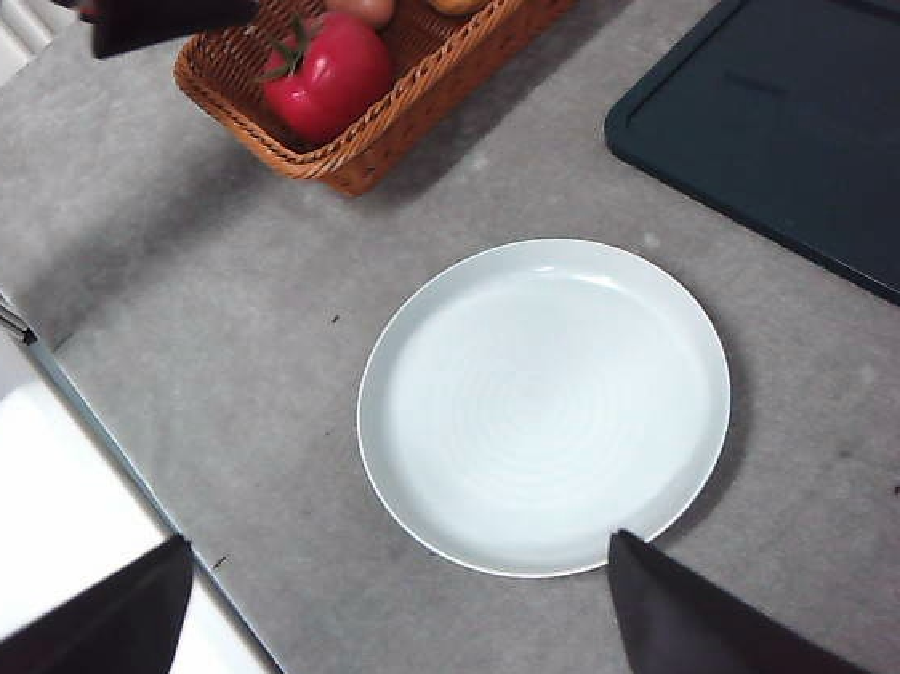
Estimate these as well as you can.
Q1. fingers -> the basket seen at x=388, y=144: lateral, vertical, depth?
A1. left by 0.3 inches; up by 1.8 inches; forward by 14.8 inches

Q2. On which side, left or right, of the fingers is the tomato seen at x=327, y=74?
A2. left

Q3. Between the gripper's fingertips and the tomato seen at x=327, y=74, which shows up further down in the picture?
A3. the gripper's fingertips

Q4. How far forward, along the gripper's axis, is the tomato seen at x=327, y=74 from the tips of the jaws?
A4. 15.3 inches

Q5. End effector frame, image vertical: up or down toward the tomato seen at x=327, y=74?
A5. up

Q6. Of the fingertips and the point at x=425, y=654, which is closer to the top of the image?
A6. the fingertips

